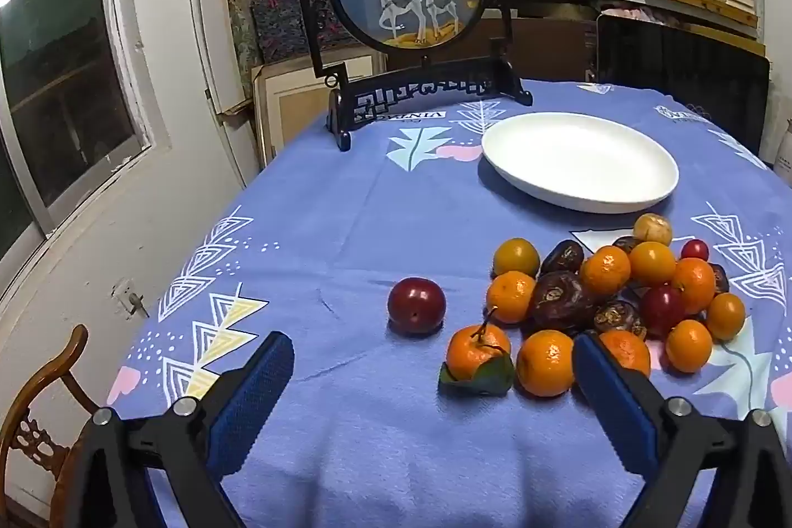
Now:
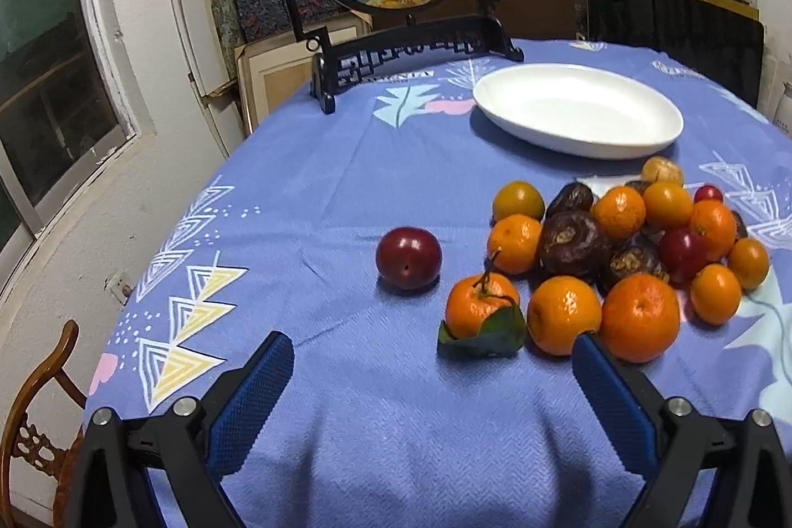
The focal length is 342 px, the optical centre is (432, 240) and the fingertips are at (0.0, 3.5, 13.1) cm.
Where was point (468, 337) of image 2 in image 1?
[465, 379]
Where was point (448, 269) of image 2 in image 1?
[450, 316]
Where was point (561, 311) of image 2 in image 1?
[544, 361]
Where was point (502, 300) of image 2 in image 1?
[496, 350]
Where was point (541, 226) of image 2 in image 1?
[534, 283]
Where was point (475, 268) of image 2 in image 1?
[474, 318]
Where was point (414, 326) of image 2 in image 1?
[419, 365]
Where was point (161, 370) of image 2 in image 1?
[185, 389]
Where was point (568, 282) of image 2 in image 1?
[553, 335]
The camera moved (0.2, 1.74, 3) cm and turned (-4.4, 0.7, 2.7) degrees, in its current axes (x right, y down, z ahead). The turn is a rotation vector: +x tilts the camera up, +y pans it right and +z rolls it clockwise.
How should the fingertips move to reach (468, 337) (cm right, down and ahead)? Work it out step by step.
Match in image 1: (465, 379)
Lens distortion: too large to triangulate
Depth ≈ 16.8 cm
Right of the camera = (x - centre x) * depth / focal length = (468 - 432) * 16.8 / 342 = 1.8 cm
Down from the camera = (y - centre y) * depth / focal length = (337 - 240) * 16.8 / 342 = 4.8 cm
Offset = (right, down, depth) - fingertips = (1.8, 4.8, 16.8) - (0.0, 3.5, 13.1) = (1.8, 1.3, 3.7) cm
Is that point where the fingertips would close? no
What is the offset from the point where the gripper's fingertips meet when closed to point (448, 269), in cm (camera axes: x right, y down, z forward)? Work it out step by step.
Match in image 1: (450, 316)
Lens distortion: too large to triangulate
Depth ≈ 22.8 cm
Right of the camera = (x - centre x) * depth / focal length = (448 - 432) * 22.8 / 342 = 1.1 cm
Down from the camera = (y - centre y) * depth / focal length = (269 - 240) * 22.8 / 342 = 1.9 cm
Offset = (right, down, depth) - fingertips = (1.1, 1.9, 22.8) - (0.0, 3.5, 13.1) = (1.1, -1.6, 9.7) cm
Is that point where the fingertips would close? no
